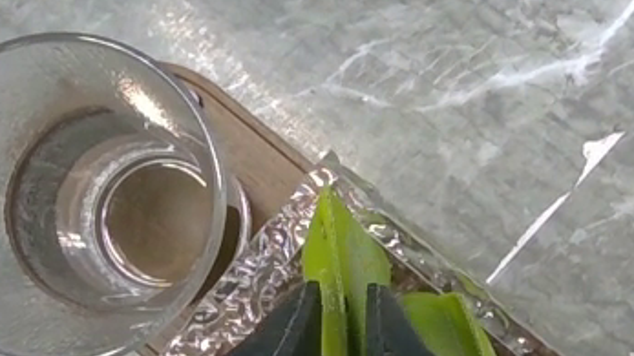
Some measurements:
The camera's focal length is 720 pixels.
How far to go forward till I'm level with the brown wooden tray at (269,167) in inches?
Approximately 4.6 inches.
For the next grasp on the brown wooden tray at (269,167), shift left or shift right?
Left.
